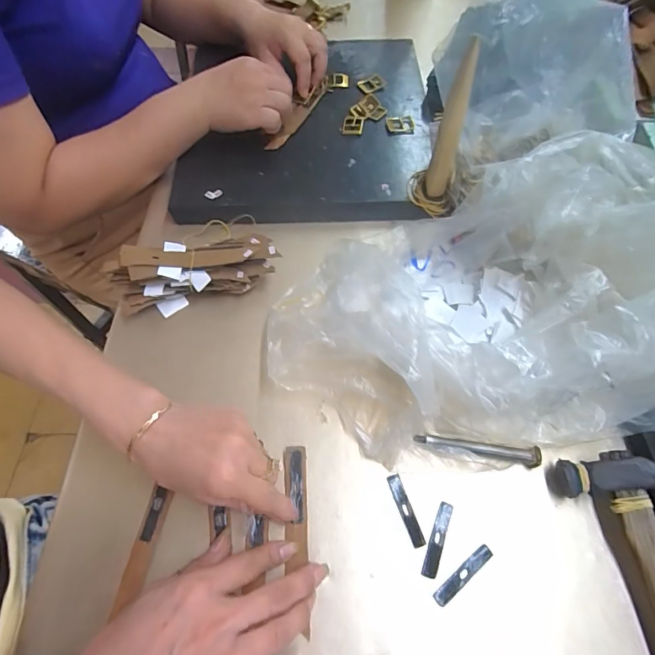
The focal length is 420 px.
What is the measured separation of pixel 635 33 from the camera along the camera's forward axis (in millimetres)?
468

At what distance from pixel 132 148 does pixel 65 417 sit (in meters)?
0.891

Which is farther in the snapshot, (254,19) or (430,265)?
(254,19)

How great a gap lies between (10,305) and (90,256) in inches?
11.33

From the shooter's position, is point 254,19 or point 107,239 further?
point 107,239

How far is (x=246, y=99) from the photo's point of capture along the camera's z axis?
431 millimetres

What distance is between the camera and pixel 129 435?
0.292 metres

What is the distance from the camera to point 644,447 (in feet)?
1.068

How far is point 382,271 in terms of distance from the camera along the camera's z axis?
1.140 ft

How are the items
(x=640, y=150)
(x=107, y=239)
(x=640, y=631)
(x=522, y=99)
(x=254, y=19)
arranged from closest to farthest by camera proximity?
(x=640, y=631) < (x=640, y=150) < (x=522, y=99) < (x=254, y=19) < (x=107, y=239)

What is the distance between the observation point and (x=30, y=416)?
1.047 meters

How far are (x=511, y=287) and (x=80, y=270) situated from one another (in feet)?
1.830

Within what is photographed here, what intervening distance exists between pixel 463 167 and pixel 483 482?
0.962 ft

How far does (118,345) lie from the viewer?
0.383 metres

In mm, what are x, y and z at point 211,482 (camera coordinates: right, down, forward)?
(-75, 99, 266)

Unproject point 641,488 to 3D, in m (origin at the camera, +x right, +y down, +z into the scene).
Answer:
(0.222, 0.114, 0.300)

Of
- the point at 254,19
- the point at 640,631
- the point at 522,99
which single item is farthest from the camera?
the point at 254,19

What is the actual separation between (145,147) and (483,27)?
1.420 ft

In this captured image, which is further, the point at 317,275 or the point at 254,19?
the point at 254,19

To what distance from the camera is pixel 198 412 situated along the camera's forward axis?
30.3cm

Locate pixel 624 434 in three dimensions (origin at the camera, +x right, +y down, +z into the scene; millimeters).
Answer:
(227, 82, 323)

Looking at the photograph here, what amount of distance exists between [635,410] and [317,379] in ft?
0.804

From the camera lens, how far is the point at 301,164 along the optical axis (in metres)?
0.466
